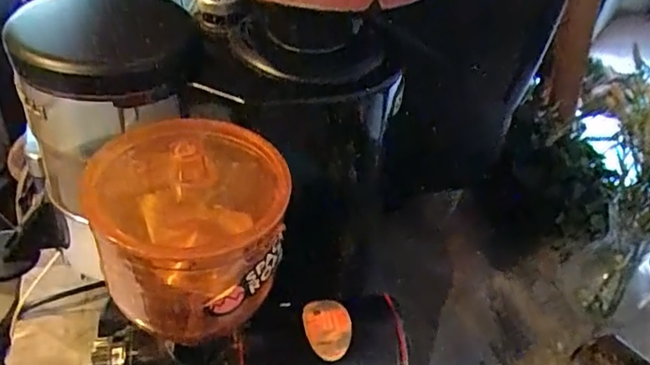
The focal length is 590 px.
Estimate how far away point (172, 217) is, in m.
0.292
